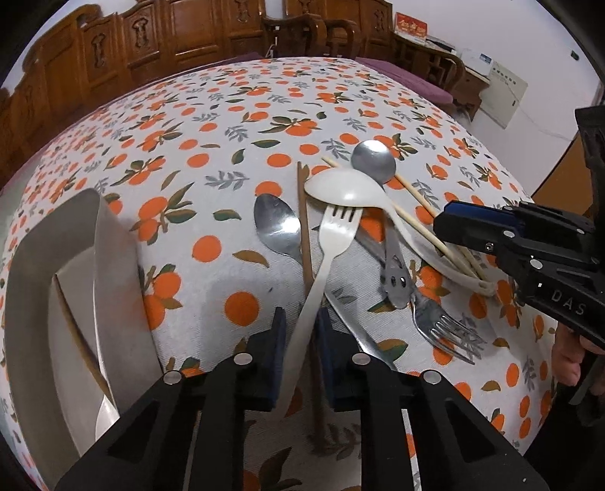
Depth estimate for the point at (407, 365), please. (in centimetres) 12.0 cm
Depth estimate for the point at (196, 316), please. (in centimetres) 12.6 cm
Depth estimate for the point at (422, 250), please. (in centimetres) 16.1 cm
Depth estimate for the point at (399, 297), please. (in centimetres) 13.2 cm
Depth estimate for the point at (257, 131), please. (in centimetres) 22.2 cm
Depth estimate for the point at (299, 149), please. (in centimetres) 20.8 cm
